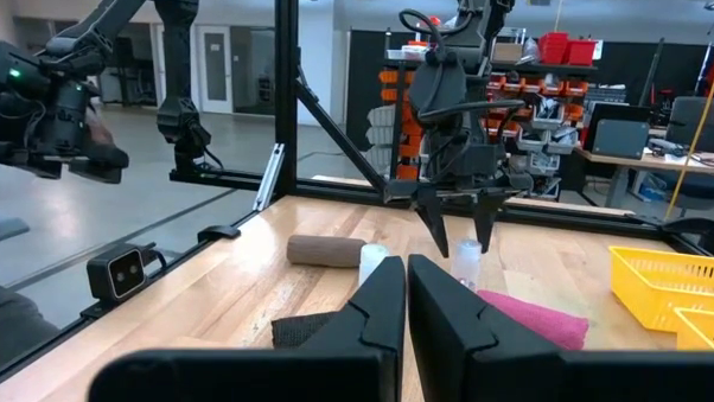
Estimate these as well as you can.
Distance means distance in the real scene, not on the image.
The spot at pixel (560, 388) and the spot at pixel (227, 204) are 337.4 cm apart.
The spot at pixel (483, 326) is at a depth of 6.5 cm.
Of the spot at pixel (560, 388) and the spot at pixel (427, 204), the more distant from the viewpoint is the spot at pixel (427, 204).
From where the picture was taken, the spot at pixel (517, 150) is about 220.5 cm away.
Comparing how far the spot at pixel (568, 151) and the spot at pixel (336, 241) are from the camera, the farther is the spot at pixel (568, 151).
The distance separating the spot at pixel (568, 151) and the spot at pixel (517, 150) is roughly 26.4 cm.
